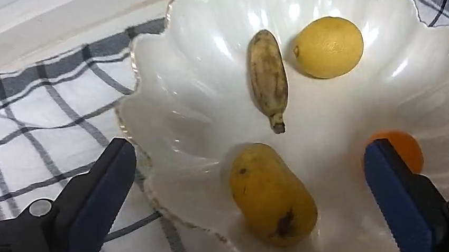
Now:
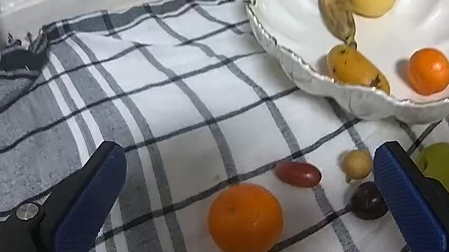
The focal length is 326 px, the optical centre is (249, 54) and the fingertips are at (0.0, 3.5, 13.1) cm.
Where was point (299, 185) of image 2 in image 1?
out of view
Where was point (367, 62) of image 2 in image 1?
[283, 181]
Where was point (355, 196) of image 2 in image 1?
out of view
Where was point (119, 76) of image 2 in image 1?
[7, 169]
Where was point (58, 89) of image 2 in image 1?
out of view
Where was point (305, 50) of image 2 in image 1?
[214, 138]
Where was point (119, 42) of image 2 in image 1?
[6, 122]
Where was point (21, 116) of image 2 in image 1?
out of view
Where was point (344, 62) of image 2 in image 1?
[243, 189]
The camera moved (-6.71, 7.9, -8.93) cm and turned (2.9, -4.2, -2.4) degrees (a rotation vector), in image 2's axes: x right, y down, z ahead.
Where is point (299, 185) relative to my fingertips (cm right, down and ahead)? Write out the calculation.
Match in image 1: out of view, so can't triangulate
Depth by eye ≈ 21.9 cm
Right of the camera ≈ 3.6 cm
Down from the camera ≈ 9.4 cm
Offset = (right, down, depth) - fingertips = (3.6, 9.4, 21.9) - (0.0, 3.5, 13.1) = (3.6, 5.9, 8.8) cm
Between the fingers? no
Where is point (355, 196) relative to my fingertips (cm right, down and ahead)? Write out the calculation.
Match in image 1: out of view, so can't triangulate
Depth by eye ≈ 20.3 cm
Right of the camera ≈ 7.4 cm
Down from the camera ≈ 9.9 cm
Offset = (right, down, depth) - fingertips = (7.4, 9.9, 20.3) - (0.0, 3.5, 13.1) = (7.4, 6.4, 7.2) cm
Between the fingers? no
